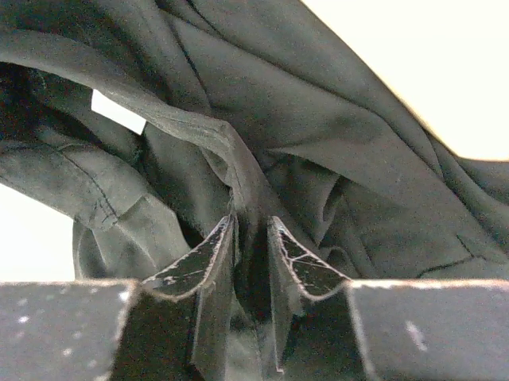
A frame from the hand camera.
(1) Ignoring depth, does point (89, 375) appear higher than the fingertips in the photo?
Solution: no
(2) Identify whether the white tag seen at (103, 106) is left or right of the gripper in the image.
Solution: left
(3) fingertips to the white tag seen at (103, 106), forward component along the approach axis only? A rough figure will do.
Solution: 3 in
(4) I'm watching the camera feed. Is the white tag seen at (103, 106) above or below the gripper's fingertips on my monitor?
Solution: above
